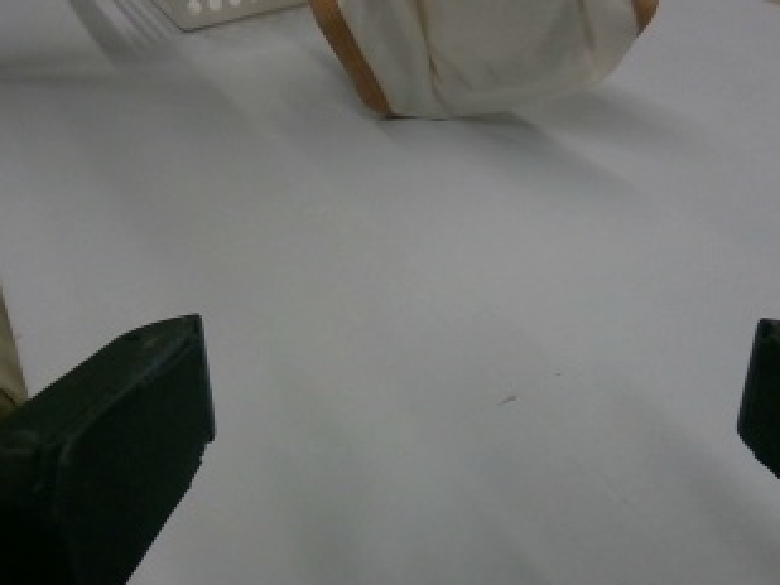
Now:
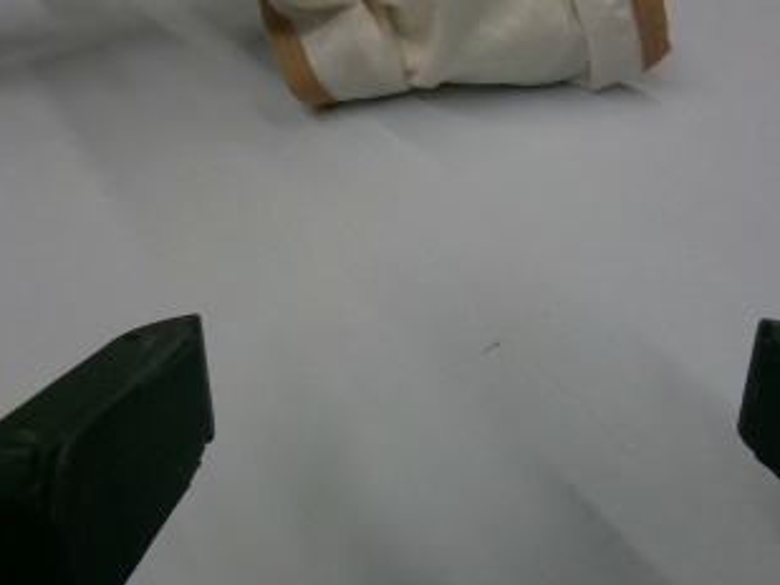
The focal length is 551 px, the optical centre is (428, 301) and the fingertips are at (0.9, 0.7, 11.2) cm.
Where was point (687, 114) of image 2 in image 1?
[692, 180]
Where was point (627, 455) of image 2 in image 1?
[627, 508]
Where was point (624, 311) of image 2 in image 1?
[631, 374]
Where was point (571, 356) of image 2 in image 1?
[580, 414]
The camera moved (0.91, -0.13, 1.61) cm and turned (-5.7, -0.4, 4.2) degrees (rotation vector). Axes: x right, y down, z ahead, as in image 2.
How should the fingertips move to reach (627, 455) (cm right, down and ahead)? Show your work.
Same point in image 1: (627, 508)
Lens distortion: small, but there's too little parallax to triangulate reliably
Depth by eye: about 13.4 cm
Right of the camera = (x - centre x) * depth / focal length = (627 - 428) * 13.4 / 551 = 4.8 cm
Down from the camera = (y - centre y) * depth / focal length = (455 - 301) * 13.4 / 551 = 3.7 cm
Offset = (right, down, depth) - fingertips = (4.8, 3.7, 13.4) - (0.9, 0.7, 11.2) = (3.9, 3.0, 2.2) cm
Is that point where the fingertips would close? no
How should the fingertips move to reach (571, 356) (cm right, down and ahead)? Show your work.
Same point in image 1: (580, 414)
Lens distortion: small
With the camera's turn undone = (580, 414) rotated by (5.7, 0.4, -4.2) degrees = (588, 347)
Shift in x = 588 - 571 = 17 px
Pixels from centre = 588 - 428 = 160 px
Depth = (focal length * move right - pixels from centre * move ahead) / shift = (551 * 0.91 - 160 * 1.61) / 17 = (501.41 - 257.6) / 17 = 243.81 / 17 = 14.3 cm
Right of the camera = (x - centre x) * depth / focal length = (571 - 428) * 14.3 / 551 = 3.7 cm
Down from the camera = (y - centre y) * depth / focal length = (356 - 301) * 14.3 / 551 = 1.4 cm
Offset = (right, down, depth) - fingertips = (3.7, 1.4, 14.3) - (0.9, 0.7, 11.2) = (2.8, 0.7, 3.1) cm
Is that point where the fingertips would close? no
